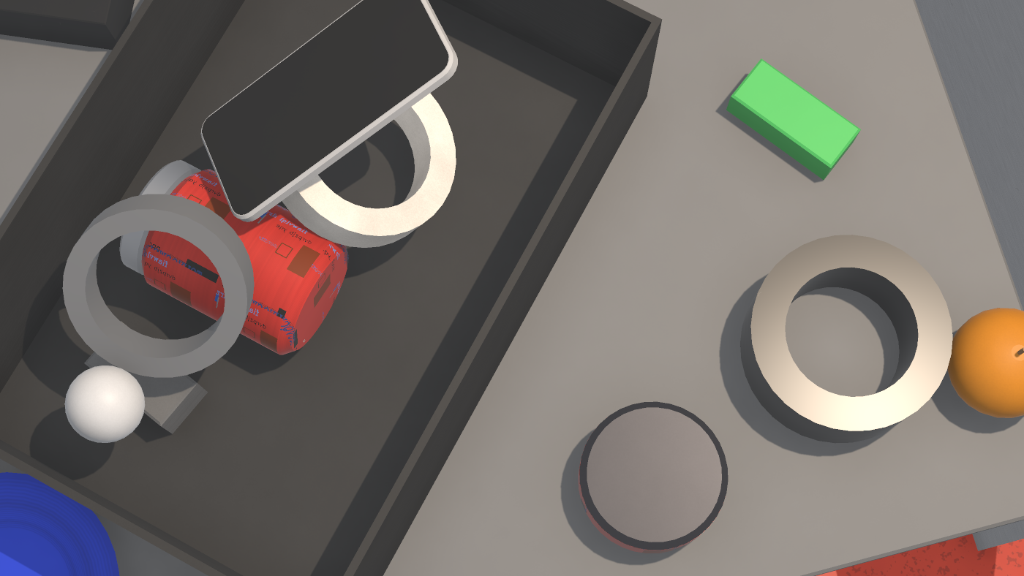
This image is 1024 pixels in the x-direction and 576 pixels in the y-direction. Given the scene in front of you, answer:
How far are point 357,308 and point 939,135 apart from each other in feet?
1.234

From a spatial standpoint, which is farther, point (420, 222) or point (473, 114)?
point (473, 114)

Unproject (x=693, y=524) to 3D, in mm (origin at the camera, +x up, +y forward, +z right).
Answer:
(-134, 885, 103)

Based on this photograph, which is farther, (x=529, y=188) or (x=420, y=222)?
(x=529, y=188)

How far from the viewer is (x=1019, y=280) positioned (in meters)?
1.248

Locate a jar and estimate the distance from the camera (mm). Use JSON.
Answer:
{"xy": [275, 252], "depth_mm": 881}

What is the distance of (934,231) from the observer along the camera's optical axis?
0.961 m

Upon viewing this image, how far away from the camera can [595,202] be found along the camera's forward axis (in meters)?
0.968

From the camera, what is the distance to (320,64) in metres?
0.862

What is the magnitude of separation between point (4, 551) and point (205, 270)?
8.22 inches

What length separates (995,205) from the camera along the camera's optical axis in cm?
126.1

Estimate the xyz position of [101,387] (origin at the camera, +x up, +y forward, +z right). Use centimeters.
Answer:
(-5.4, 84.9, -22.2)

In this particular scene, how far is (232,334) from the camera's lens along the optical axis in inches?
33.97

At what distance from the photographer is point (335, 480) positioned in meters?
0.926

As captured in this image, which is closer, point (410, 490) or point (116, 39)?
point (410, 490)

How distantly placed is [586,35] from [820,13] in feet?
0.547

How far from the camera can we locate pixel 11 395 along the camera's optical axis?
94.1cm

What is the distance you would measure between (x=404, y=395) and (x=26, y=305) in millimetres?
227
